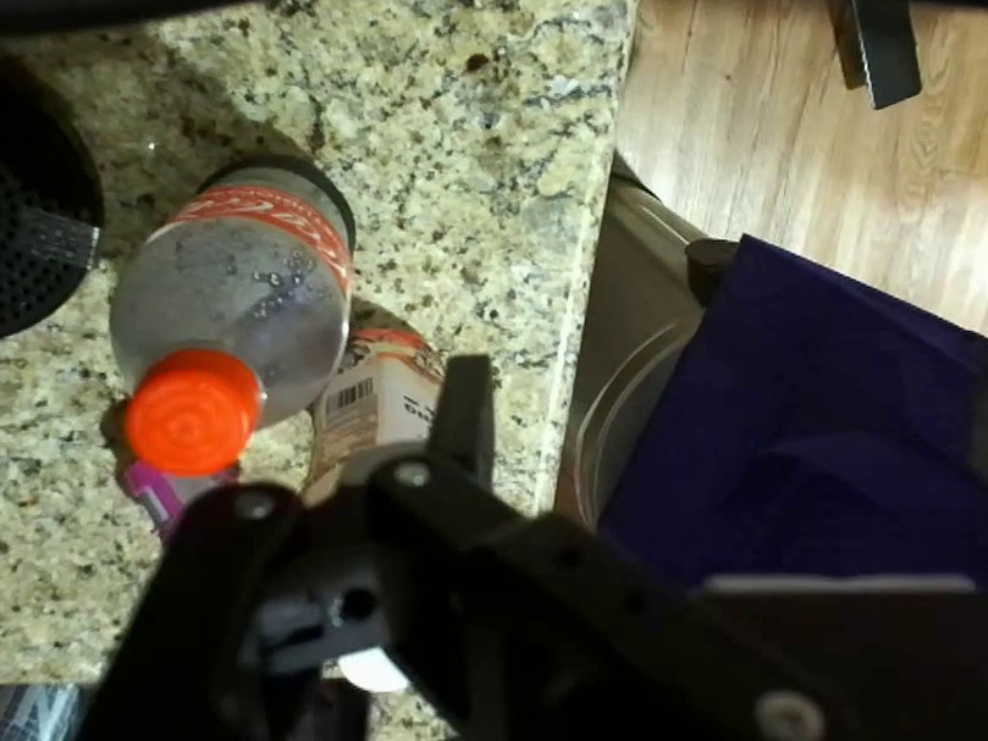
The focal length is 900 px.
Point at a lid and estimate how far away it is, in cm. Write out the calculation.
Location: (194, 407)
Opposite edges: (161, 471), (223, 353)
Size in pixels = √((223 − 161)² + (471 − 353)²) = 133 px
True size ≈ 3.3 cm
Distance = focal length × true size ÷ size in pixels = 900 × 3.3 ÷ 133 = 22.3 cm
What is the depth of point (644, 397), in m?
0.750
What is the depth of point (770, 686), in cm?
7.3
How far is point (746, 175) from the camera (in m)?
1.446
